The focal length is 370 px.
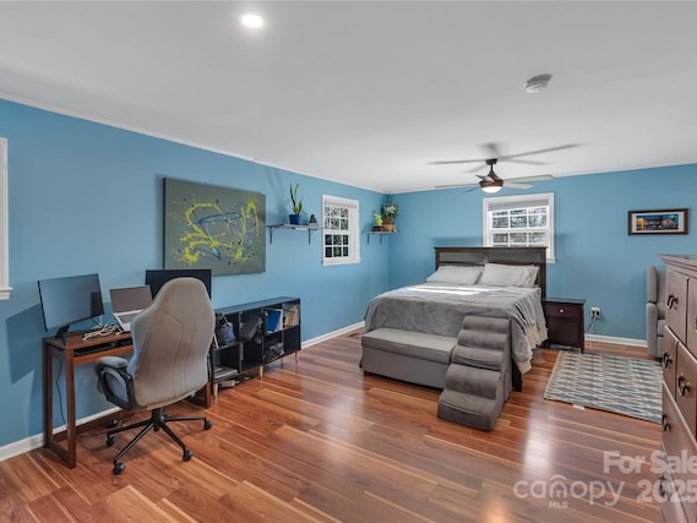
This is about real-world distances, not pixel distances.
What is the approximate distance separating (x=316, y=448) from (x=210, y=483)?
0.69 meters

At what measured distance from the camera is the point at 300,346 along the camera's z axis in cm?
440

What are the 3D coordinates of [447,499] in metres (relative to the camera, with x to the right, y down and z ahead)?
(0.53, 1.27, 2.00)

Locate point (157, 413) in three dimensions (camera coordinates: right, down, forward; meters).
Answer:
(-1.34, 1.06, 2.55)

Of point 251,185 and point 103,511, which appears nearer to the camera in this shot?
point 103,511

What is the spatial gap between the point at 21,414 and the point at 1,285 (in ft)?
2.88

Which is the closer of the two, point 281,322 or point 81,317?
point 81,317

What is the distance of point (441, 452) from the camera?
8.00 ft

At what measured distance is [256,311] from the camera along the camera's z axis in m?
3.83

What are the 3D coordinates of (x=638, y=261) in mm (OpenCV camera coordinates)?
(3662, 0, 4796)

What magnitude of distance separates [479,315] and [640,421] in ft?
4.47

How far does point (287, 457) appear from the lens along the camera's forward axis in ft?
7.78

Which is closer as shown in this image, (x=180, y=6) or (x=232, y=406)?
(x=180, y=6)

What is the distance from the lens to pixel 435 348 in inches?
134

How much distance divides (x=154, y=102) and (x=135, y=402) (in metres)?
1.97

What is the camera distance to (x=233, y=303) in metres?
3.88

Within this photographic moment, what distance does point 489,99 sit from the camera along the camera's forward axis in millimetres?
2576

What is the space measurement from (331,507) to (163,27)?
2.49 metres

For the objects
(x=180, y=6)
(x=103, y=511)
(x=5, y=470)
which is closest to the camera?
(x=180, y=6)

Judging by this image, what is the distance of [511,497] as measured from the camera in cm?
201

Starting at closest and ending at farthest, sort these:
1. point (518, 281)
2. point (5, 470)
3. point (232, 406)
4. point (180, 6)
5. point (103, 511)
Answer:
point (180, 6) → point (103, 511) → point (5, 470) → point (232, 406) → point (518, 281)

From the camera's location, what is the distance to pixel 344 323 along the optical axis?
5665 millimetres

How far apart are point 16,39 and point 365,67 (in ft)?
5.71
